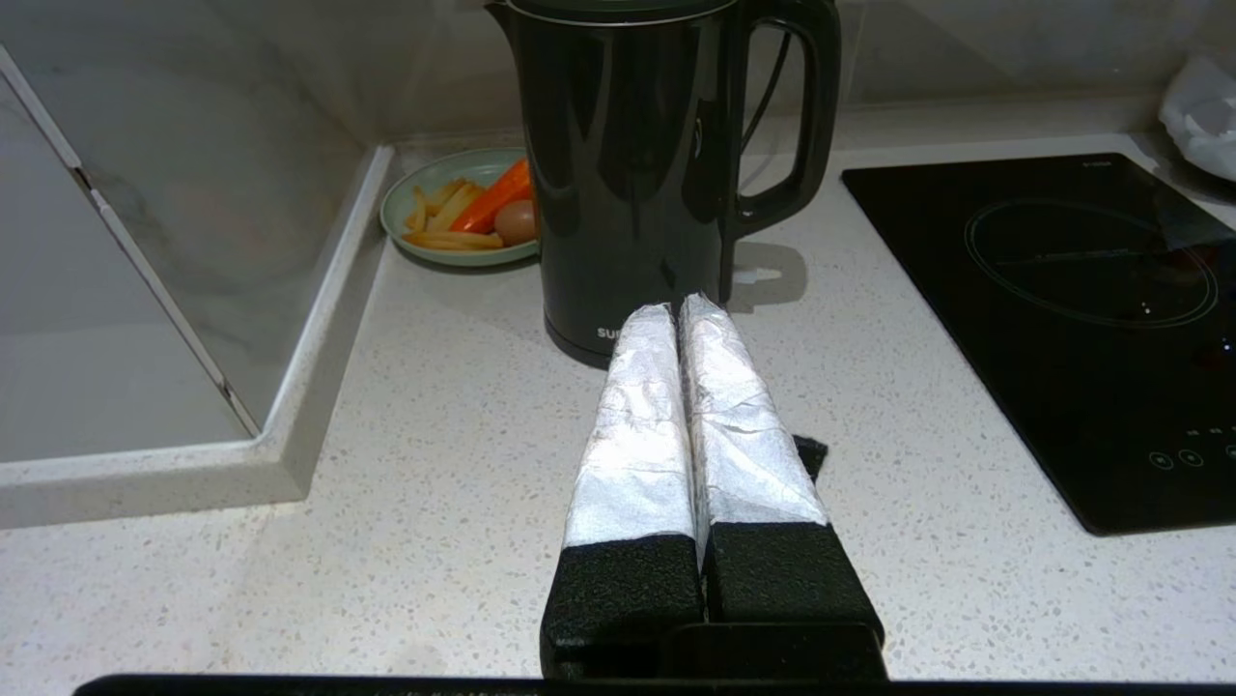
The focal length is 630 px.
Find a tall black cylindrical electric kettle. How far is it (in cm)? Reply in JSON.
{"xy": [633, 174], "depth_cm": 36.0}
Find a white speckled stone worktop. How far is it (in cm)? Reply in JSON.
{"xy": [463, 464], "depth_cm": 40.7}
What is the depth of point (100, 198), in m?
0.265
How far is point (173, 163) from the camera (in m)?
0.313
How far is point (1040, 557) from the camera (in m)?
0.349
